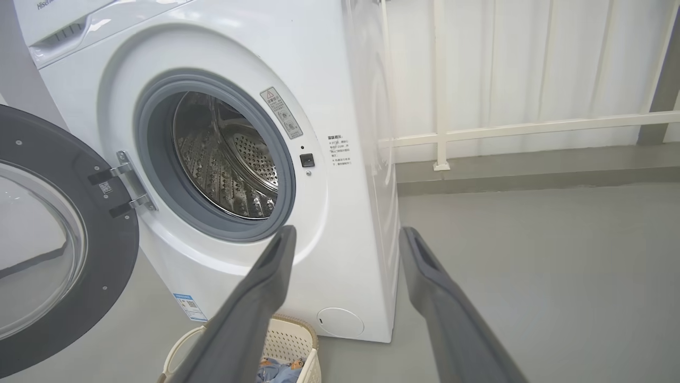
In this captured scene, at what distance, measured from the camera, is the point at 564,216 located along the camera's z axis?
2.737 feet

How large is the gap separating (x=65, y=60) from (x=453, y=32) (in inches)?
41.72

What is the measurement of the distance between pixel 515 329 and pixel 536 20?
947 mm

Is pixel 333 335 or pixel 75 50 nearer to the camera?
pixel 75 50

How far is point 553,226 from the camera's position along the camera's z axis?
80.7cm

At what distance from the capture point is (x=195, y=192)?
1.839ft

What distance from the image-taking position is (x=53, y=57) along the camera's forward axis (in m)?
0.421

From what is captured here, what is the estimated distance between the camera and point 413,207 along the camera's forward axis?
103.7 cm

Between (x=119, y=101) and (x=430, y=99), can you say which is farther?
(x=430, y=99)

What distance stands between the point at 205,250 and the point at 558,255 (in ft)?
2.975

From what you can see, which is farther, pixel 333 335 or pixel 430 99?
pixel 430 99

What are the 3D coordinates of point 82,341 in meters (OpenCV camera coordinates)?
(-0.747, 0.437, 0.724)

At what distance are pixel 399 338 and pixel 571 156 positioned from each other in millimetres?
999

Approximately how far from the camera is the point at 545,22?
82.4 cm

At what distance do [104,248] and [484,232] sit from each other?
0.984 m

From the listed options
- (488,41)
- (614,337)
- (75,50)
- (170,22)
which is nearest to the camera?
(170,22)

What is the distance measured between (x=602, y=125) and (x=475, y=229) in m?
0.611

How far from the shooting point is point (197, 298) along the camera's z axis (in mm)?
656

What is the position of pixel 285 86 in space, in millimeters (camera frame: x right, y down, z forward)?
(-72, -144, 357)

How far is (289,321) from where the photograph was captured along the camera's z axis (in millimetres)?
531

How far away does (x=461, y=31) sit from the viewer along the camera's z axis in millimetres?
904

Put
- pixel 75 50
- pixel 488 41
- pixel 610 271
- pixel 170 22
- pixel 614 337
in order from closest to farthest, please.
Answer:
pixel 170 22, pixel 75 50, pixel 614 337, pixel 610 271, pixel 488 41

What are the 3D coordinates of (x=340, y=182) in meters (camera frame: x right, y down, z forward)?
(0.004, -0.013, 0.391)
